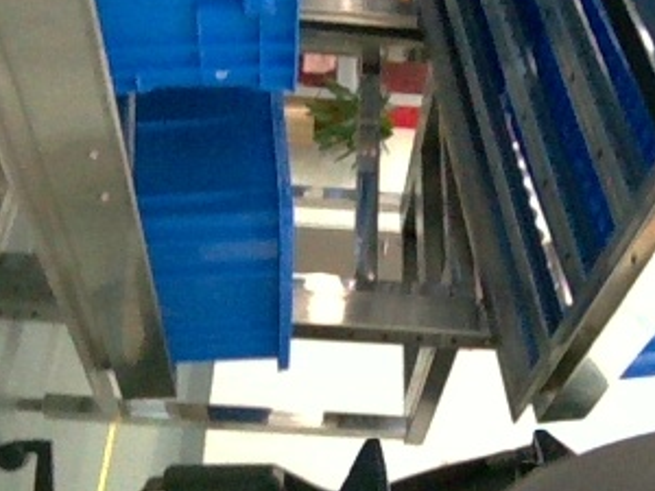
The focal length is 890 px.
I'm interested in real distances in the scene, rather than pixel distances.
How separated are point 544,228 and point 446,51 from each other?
1.097 feet

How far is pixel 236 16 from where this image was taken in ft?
2.01

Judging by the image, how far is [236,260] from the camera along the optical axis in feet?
3.02

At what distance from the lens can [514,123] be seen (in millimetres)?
1124

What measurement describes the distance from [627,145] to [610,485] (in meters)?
0.84

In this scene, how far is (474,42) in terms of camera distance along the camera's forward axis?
3.898 ft

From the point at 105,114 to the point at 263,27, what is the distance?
125 mm

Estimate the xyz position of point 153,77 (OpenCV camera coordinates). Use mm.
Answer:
(-128, -125, 657)

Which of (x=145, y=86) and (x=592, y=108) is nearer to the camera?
(x=145, y=86)

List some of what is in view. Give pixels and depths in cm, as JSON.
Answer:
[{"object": "tray", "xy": [212, 214], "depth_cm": 89.3}]

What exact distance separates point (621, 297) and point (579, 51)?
0.26 meters

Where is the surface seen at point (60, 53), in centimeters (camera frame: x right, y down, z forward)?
(-17.2, -12.5, 57.4)

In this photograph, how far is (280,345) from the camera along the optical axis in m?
1.07

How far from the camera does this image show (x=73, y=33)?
1.842 ft

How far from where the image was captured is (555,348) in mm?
918

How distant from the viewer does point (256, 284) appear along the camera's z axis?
96.5 cm
